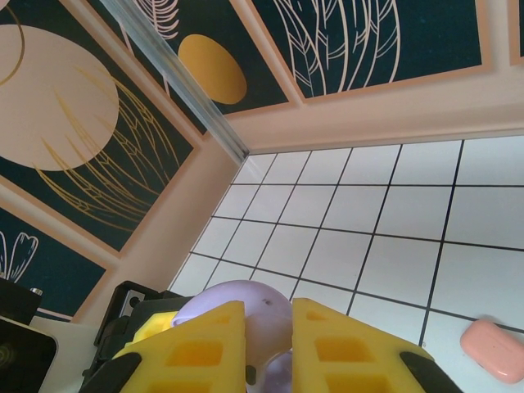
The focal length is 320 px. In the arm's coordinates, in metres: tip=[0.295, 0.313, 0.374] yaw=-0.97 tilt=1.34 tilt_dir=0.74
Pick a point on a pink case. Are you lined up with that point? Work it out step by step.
Pink case: pixel (485, 341)
Where the gripper would land, going straight down: (269, 320)
Gap right in the image ≈ 0.069 m
Gap up in the image ≈ 0.104 m, after correcting for the viewing angle (in raw pixels, the point is below the landing spot)
Image right, in the arm's axes = (cos(yaw), sin(yaw)) = (cos(-0.97), sin(-0.97)) = (0.565, -0.825)
Image up, in the arm's axes = (-sin(yaw), cos(yaw)) = (0.825, 0.565)
Move = gap right × image right + gap up × image up = 0.069 × (0.565, -0.825) + 0.104 × (0.825, 0.565) = (0.125, 0.002) m
Goal = tip + move = (0.295, 0.313) + (0.125, 0.002) = (0.420, 0.315) m
Distance to move = √(0.125² + 0.002²) = 0.125 m
Lined up (within 0.02 m)? 0.125 ≥ 0.02, so no
